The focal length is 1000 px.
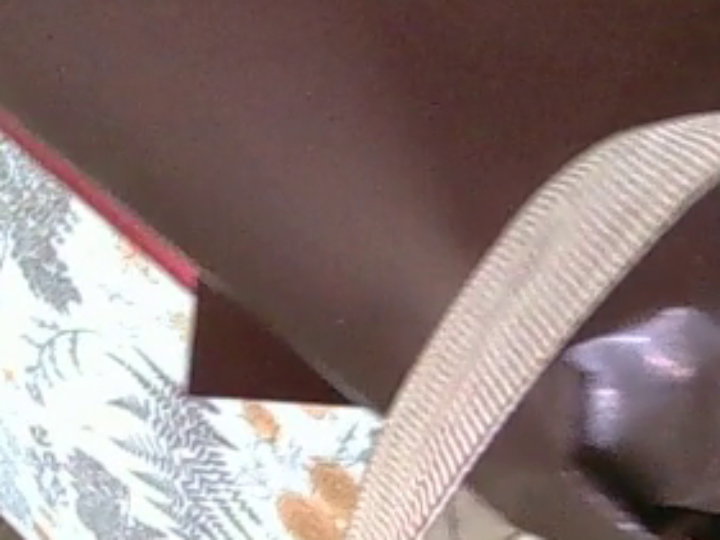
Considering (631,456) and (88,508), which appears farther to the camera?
(88,508)

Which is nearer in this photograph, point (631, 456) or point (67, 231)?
point (631, 456)

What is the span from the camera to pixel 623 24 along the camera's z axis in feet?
0.40

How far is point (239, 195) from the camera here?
0.480ft

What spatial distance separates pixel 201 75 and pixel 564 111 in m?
0.05

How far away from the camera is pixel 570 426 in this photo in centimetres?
13.3

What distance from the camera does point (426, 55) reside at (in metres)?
0.13

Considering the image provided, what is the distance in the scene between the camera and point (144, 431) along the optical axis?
1.497 feet

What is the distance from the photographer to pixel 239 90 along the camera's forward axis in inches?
5.38

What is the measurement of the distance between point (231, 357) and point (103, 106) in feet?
0.21

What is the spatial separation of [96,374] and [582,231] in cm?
38.9

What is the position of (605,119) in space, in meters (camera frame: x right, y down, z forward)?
(0.030, -0.019, 0.125)

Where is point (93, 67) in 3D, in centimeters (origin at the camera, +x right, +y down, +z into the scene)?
(-3.9, -3.0, 14.8)

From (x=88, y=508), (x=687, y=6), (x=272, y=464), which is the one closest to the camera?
(x=687, y=6)

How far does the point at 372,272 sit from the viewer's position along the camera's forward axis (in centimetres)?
14.1

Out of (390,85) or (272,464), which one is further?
(272,464)

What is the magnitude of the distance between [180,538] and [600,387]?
41.1 cm

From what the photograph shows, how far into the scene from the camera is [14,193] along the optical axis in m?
0.41

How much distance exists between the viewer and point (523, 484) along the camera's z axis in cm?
14.4

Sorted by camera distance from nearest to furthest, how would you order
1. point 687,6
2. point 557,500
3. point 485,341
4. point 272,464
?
point 485,341 → point 687,6 → point 557,500 → point 272,464

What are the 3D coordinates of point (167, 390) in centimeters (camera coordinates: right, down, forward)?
(-8.0, 5.1, 41.7)

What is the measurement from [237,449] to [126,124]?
0.885ft
